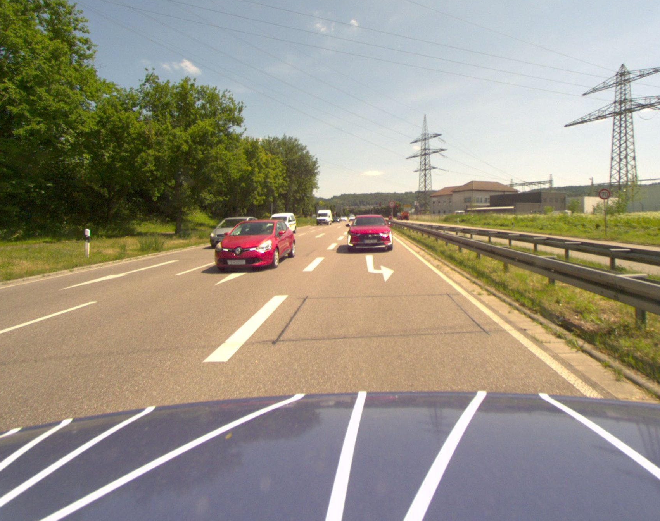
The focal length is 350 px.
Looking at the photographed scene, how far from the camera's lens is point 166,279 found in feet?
34.0

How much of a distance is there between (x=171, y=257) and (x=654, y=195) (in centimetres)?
4217

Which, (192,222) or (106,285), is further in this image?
(192,222)

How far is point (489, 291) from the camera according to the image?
6796 millimetres

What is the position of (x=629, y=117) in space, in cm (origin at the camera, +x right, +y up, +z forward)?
(4390, 2068, 4558)

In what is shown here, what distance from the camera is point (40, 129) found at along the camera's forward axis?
16947mm

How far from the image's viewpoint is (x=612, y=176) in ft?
159

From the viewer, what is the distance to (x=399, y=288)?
7806 mm

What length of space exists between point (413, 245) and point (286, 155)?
3688 cm

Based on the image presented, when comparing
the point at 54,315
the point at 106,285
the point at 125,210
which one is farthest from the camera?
the point at 125,210

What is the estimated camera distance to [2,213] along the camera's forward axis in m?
20.5

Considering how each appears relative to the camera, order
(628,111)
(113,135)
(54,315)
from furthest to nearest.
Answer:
(628,111), (113,135), (54,315)

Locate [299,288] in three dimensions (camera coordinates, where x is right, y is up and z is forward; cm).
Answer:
(-66, -60, 840)

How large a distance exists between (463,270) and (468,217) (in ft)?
180

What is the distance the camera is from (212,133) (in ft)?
70.1

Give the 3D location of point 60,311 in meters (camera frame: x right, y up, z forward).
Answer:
(-5.00, -0.90, 7.32)

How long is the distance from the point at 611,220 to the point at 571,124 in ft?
123

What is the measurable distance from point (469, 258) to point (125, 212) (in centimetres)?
3605

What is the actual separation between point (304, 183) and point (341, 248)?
1925 inches

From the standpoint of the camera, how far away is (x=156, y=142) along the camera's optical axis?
19.4 metres

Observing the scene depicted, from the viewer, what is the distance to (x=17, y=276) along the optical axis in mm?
10809

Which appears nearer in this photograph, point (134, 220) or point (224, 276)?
point (224, 276)

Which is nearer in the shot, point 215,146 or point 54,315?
point 54,315
